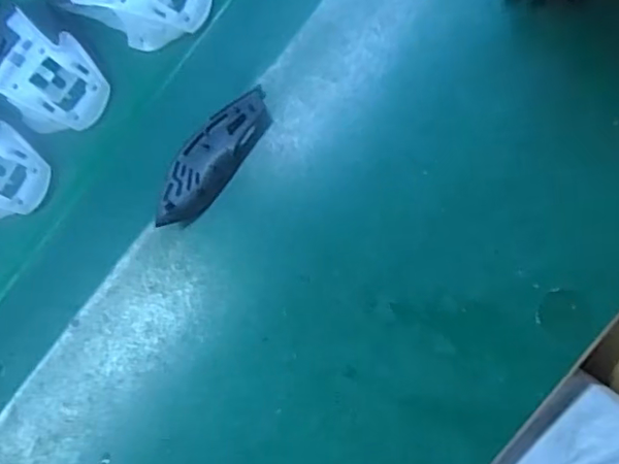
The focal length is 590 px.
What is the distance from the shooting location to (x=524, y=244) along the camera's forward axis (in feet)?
1.130

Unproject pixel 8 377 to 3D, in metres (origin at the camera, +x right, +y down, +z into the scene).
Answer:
(-0.197, 0.096, 0.376)

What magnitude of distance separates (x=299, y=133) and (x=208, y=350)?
0.147 meters

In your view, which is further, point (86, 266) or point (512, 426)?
point (86, 266)

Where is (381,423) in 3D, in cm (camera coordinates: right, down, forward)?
(4.2, 11.2, 34.4)

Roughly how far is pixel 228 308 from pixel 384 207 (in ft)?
0.378

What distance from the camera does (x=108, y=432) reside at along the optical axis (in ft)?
1.206

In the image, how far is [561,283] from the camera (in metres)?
0.340

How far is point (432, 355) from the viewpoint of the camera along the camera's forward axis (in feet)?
1.127

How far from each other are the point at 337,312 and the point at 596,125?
18.6 cm

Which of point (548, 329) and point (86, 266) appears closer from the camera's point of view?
point (548, 329)

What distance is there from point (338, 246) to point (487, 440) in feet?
0.455

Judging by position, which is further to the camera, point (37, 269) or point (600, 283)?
point (37, 269)

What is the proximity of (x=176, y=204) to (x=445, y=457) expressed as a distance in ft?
0.709

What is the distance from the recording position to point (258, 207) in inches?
14.36

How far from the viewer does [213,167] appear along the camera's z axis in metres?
0.360

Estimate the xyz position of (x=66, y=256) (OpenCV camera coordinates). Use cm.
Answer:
(-16.2, 1.6, 38.5)

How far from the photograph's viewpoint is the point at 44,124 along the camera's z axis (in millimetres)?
384

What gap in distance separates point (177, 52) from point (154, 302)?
6.59 inches

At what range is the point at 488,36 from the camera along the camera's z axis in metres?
0.357

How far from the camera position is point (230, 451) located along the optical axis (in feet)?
1.174
